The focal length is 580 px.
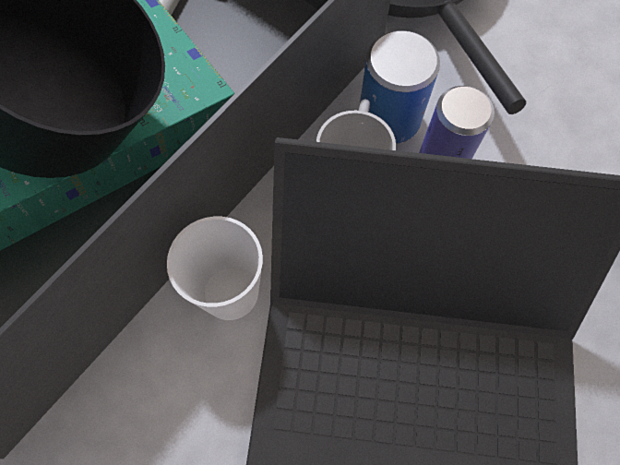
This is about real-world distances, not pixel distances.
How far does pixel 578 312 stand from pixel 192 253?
0.370 metres

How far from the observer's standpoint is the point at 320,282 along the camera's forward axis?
55.8 centimetres

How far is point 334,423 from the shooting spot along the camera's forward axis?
0.541 metres

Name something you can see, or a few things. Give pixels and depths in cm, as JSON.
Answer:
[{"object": "laptop", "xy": [429, 305], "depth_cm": 56.2}, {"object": "pot", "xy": [44, 78], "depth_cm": 54.2}, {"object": "cup", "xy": [217, 267], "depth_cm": 59.5}, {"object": "can", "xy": [459, 123], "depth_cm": 51.8}]

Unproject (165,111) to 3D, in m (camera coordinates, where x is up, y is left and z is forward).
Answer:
(0.124, 0.147, 0.591)

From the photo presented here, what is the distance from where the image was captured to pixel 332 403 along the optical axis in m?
0.547

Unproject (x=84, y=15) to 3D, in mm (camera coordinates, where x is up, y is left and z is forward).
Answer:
(205, 213, 549)

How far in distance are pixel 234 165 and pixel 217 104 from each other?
8.1cm

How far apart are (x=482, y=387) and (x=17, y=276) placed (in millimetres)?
482

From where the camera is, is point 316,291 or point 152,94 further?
point 316,291

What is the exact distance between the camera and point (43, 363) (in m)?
0.492

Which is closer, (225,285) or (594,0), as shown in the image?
(225,285)

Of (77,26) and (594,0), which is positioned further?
(594,0)

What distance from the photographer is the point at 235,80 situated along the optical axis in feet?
2.264

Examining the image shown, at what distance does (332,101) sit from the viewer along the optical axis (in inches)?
26.83

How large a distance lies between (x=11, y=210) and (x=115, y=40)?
0.188 m

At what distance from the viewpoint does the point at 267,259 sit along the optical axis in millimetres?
612

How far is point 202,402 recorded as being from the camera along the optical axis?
0.559 m
